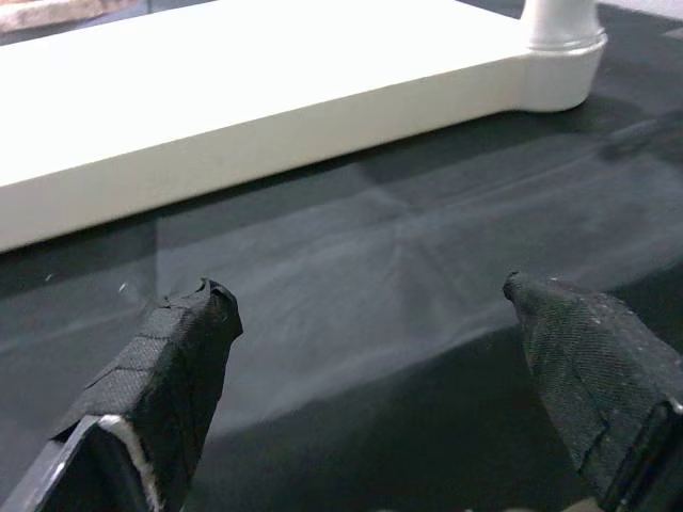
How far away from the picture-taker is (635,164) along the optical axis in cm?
25.4

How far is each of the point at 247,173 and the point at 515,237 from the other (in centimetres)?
15.9

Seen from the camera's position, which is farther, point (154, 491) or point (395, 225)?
point (395, 225)

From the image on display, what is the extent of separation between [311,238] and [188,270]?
0.215 ft

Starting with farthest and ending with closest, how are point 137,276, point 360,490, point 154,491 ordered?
1. point 137,276
2. point 360,490
3. point 154,491

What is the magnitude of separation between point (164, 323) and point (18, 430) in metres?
0.143

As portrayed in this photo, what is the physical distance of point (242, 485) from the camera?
0.150 m

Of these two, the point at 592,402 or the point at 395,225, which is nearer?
the point at 592,402

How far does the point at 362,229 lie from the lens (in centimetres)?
23.4

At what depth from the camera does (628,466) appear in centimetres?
6.5

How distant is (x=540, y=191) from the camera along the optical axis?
24.4 centimetres

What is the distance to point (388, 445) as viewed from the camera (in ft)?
0.514

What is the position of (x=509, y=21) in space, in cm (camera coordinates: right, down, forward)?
(12.4, -17.5, 32.5)

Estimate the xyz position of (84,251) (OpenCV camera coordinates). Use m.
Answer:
(-0.147, -0.002, 0.244)

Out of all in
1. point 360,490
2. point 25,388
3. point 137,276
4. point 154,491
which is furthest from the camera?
point 137,276

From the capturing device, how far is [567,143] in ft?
0.915

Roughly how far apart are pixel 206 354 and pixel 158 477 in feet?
0.074

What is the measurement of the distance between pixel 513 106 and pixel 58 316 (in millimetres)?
304

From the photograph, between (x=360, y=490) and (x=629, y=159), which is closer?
(x=360, y=490)

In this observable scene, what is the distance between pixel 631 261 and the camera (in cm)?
19.8

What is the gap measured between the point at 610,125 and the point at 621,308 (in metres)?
0.268

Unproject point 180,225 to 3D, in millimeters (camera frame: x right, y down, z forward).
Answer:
(-95, -17, 252)

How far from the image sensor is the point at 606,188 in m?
0.240
